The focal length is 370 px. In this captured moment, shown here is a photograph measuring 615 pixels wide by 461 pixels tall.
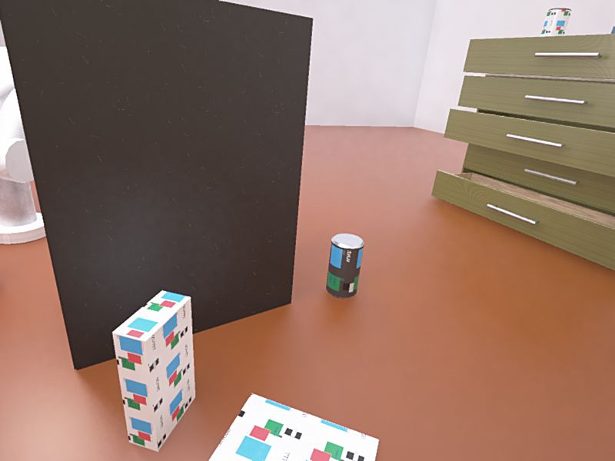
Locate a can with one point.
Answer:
(344, 265)

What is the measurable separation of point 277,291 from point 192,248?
0.654 ft

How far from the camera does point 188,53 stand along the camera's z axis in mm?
467

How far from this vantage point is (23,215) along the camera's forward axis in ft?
2.869

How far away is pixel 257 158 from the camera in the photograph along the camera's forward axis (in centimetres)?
57.7

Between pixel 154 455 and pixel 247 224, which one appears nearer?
pixel 154 455

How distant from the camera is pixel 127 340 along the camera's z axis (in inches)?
14.91

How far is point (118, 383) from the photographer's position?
523mm

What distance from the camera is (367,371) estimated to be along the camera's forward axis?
583 mm

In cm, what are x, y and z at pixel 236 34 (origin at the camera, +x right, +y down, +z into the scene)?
(-9.4, -25.9, 49.1)

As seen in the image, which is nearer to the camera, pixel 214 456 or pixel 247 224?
pixel 214 456

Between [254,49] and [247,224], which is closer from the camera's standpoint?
[254,49]

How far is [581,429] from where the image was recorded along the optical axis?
1.691 feet

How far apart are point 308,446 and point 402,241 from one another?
2.352ft

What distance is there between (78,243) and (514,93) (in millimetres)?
1283

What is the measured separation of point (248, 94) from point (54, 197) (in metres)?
0.282

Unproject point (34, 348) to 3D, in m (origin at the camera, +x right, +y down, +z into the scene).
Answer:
(-0.420, 0.182, 0.570)

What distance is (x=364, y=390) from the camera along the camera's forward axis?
0.547 meters

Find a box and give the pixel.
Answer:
(156, 368)
